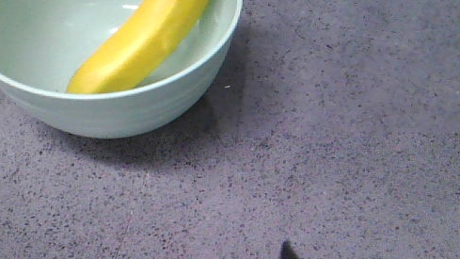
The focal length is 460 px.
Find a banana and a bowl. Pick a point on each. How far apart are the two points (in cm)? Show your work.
Banana: pixel (168, 12), depth ~ 33.9 cm
Bowl: pixel (39, 14), depth ~ 39.0 cm
Difference in the image plane ~ 11.0 cm
Depth difference = 39.0 - 33.9 = 5.1 cm
Total distance = sqrt(difference in the image plane**2 + depth difference**2) = sqrt(11.0**2 + 5.1**2) = 12.1 cm
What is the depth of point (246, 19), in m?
0.452
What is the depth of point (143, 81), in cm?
39.5
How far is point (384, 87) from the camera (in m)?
0.398
